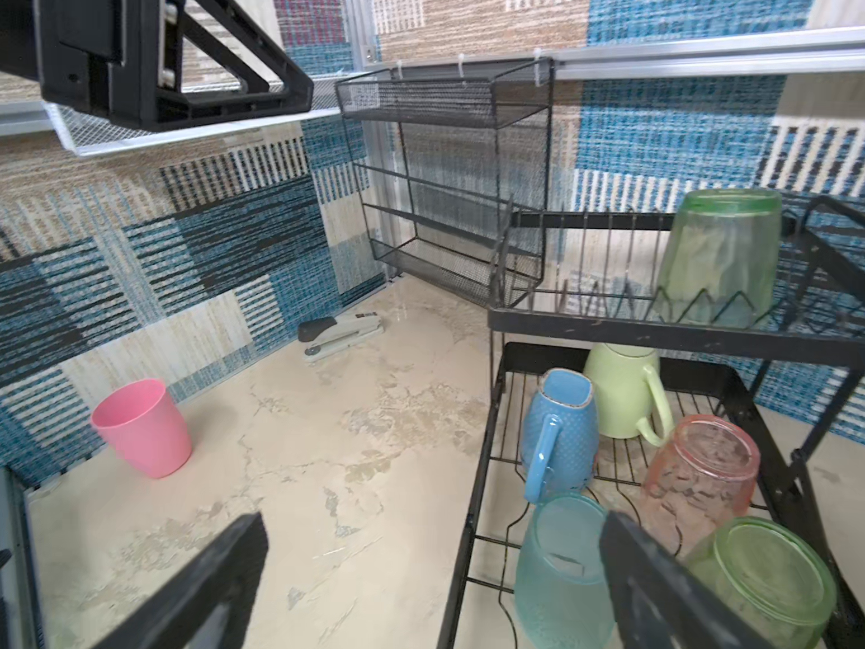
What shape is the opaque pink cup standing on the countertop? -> Round, tapering towards the base
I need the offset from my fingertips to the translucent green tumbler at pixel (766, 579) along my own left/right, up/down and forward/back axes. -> Right 22.3 cm / down 16.7 cm / forward 9.5 cm.
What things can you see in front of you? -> I can see a pink cup, a stapler, a black wire dish rack holding mugs and translucent tumblers, and a mesh shelf hanging by the patterned wall.
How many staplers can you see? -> One
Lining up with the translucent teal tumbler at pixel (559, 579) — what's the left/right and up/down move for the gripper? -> Right 8.3 cm / down 16.2 cm.
